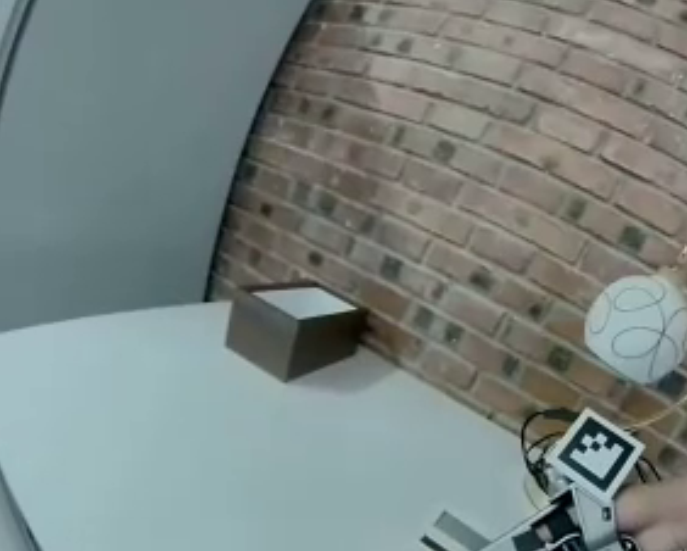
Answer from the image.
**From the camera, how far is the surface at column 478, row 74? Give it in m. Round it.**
~0.65 meters

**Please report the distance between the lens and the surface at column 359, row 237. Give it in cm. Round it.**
~78 centimeters

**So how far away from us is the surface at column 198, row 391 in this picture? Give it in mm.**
~476 millimeters

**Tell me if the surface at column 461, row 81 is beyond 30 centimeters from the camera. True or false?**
true

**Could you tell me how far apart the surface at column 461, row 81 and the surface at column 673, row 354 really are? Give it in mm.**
~598 millimeters

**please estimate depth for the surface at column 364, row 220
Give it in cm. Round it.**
~77 centimeters

